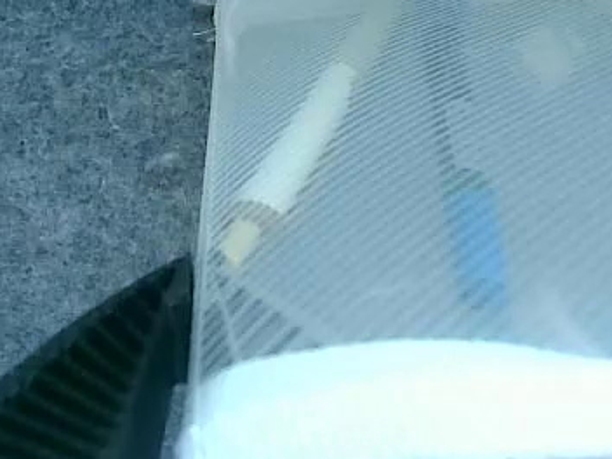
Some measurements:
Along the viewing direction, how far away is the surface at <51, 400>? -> 0.100 m
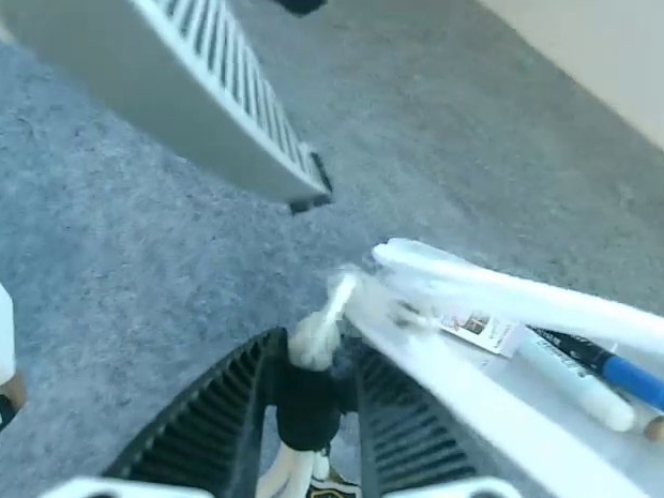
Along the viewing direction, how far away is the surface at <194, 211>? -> 0.292 m
